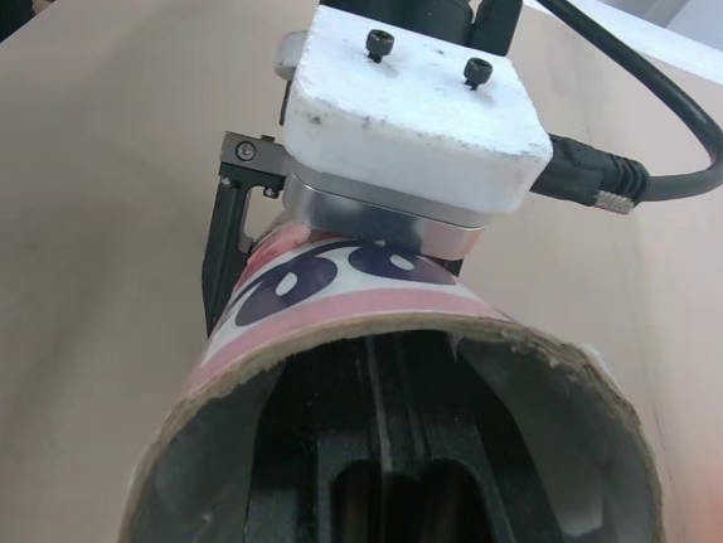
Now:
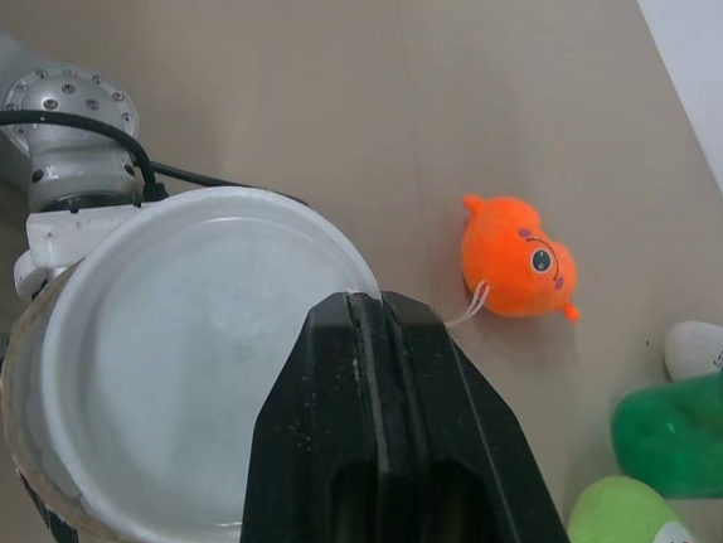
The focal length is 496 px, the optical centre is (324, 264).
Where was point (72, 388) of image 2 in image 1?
moved
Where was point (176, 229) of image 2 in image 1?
moved
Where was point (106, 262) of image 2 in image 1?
moved
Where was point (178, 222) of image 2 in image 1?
moved
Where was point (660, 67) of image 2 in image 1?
out of view
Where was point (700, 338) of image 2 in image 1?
out of view
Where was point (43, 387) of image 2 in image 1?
moved
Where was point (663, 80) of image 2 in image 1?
out of view
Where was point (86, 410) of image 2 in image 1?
moved
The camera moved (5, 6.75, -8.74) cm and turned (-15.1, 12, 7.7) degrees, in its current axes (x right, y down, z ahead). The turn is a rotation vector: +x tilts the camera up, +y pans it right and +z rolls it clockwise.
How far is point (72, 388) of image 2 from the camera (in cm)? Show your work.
Match in image 1: it moved, so can't triangulate
Depth by eye: about 8.9 cm
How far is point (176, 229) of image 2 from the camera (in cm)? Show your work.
Match in image 1: it moved, so can't triangulate
Depth by eye: about 10.2 cm
